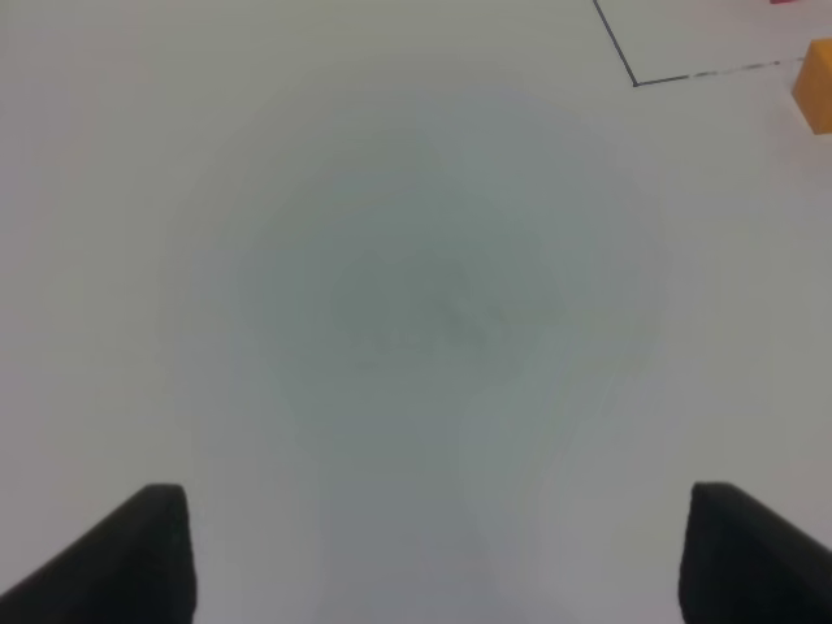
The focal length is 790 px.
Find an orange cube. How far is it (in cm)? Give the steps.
Location: (813, 87)
Endpoints: (812, 42), (812, 129)
Apparent span = 129 − 42 = 87 px
Actual span ≈ 5.3 cm
Depth = focal length × actual span ÷ apparent span = 790 × 5.3 ÷ 87 = 48.1 cm
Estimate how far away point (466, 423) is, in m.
0.388
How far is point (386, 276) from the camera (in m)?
0.442
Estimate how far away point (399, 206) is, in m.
0.471
